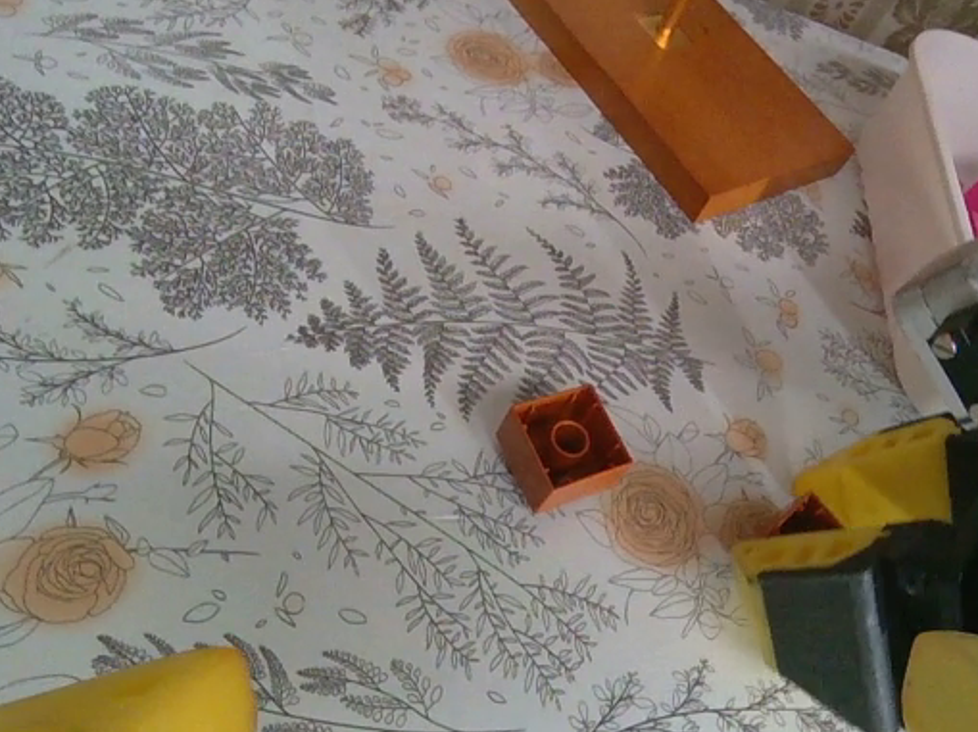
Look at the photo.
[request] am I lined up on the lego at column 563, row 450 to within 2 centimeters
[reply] no
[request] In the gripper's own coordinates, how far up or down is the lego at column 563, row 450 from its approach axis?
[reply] down 5.1 centimeters
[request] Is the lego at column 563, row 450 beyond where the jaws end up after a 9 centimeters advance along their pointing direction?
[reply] yes
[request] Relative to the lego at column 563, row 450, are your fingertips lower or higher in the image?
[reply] lower
